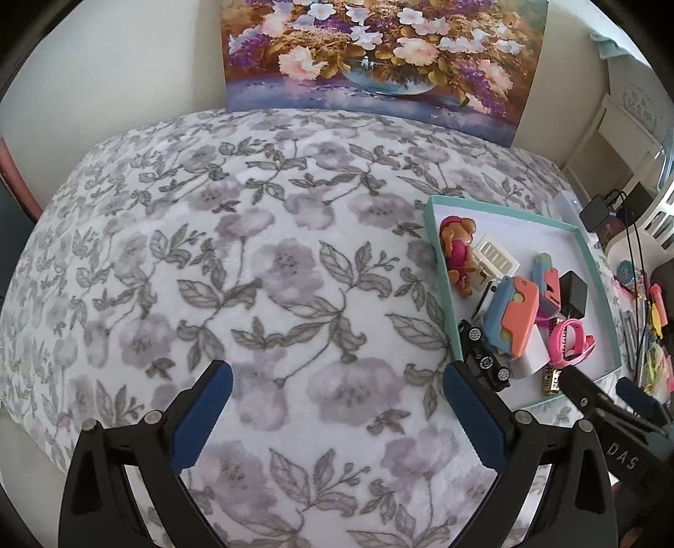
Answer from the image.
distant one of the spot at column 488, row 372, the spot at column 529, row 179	the spot at column 529, row 179
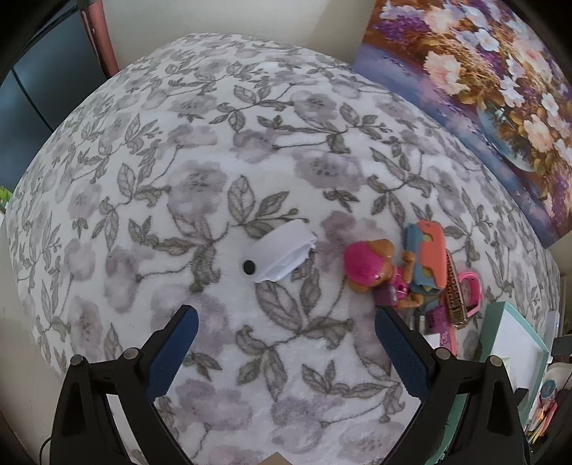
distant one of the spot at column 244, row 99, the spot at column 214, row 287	the spot at column 244, row 99
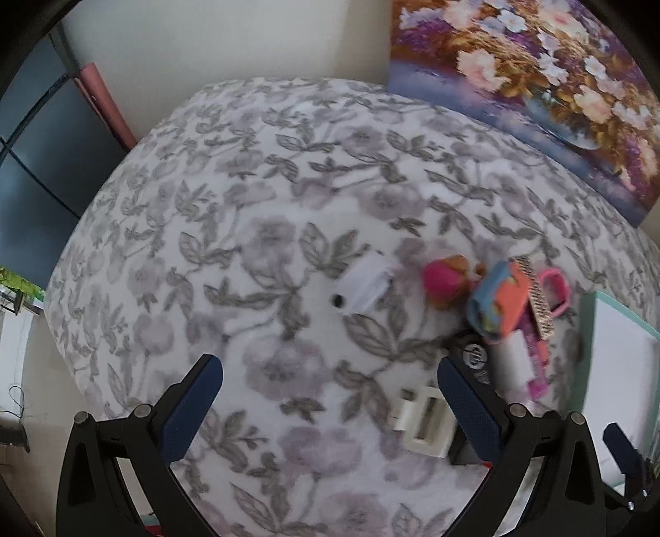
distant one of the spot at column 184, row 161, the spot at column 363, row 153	the spot at column 184, row 161
